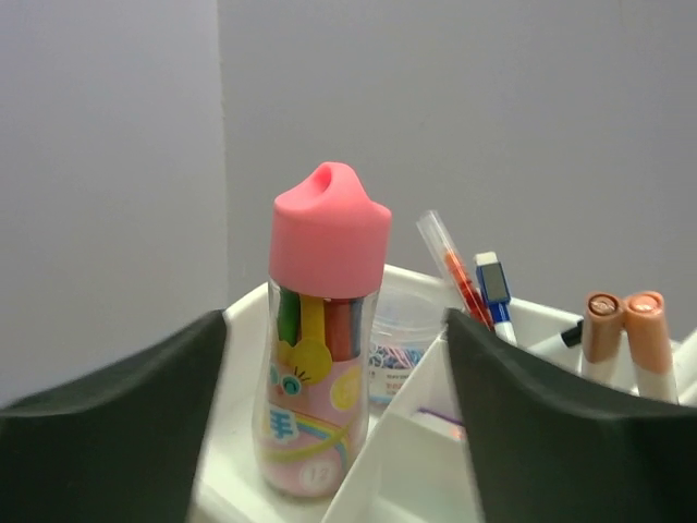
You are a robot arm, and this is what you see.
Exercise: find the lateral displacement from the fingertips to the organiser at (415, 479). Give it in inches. Right by 1.2 in
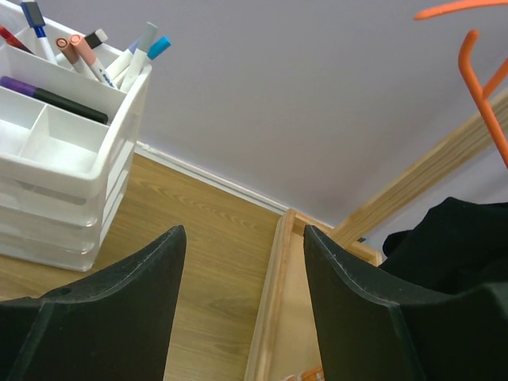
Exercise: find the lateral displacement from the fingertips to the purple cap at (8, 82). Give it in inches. Left by 10.0 in
